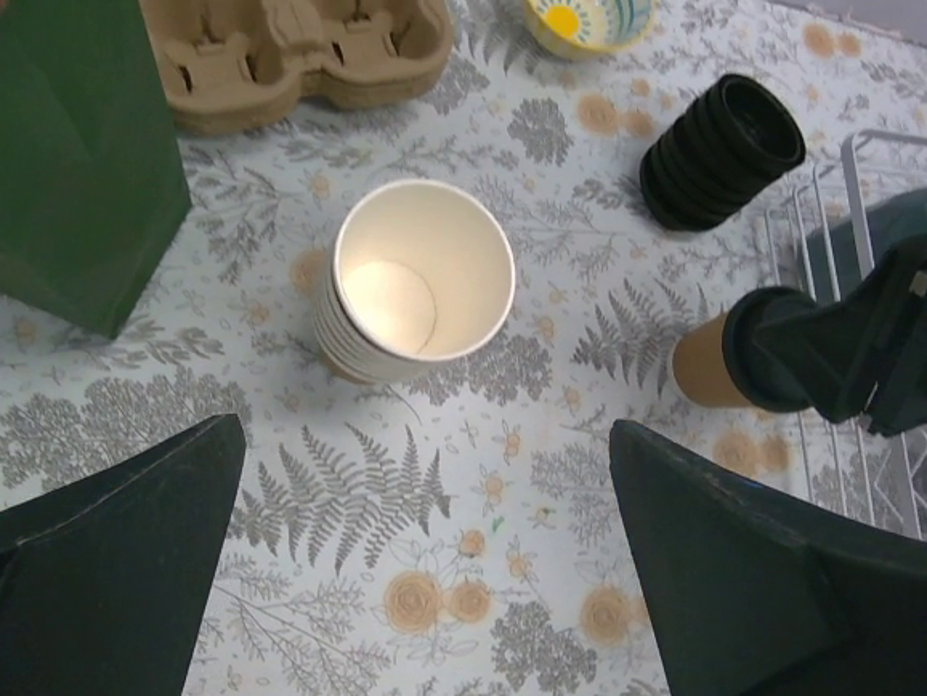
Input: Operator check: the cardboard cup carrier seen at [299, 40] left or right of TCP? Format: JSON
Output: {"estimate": "left"}
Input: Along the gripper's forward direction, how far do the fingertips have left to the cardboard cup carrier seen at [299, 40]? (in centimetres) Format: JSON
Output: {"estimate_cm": 34.2}
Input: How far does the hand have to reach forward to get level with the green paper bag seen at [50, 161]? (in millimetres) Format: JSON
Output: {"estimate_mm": 121}
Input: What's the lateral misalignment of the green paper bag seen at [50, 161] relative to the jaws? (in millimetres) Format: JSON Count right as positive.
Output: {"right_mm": -140}
